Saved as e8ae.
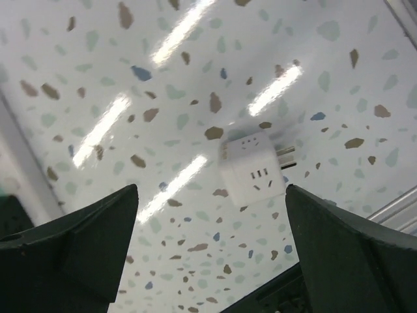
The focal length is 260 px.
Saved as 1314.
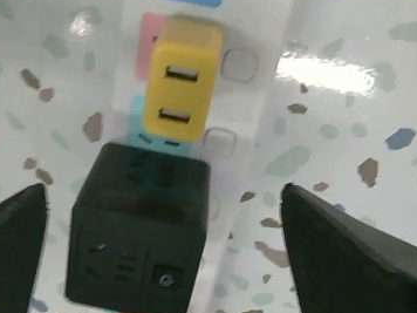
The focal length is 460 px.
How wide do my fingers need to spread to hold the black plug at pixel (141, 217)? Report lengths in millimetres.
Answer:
58 mm
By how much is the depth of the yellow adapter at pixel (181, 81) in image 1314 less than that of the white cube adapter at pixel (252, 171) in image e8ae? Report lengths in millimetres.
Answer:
72 mm
